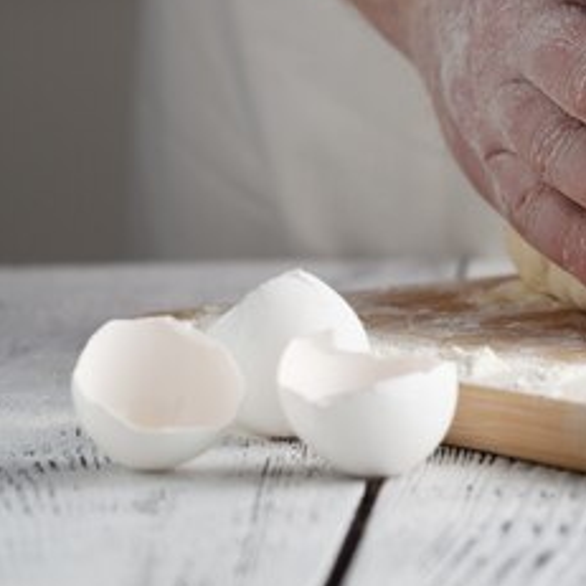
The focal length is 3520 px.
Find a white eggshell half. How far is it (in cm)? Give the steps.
Position in the image: (366, 404)
Edge pixels: (280, 381), (447, 424)
Span in the image = √((447 - 280)² + (424 - 381)²) = 172 px
Real span ≈ 4.3 cm
Distance = focal length × real span / span in the image = 3520 × 4.3 / 172 = 88.0 cm
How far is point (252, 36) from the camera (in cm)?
135.8
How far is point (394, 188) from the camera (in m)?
1.344
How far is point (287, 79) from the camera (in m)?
1.351
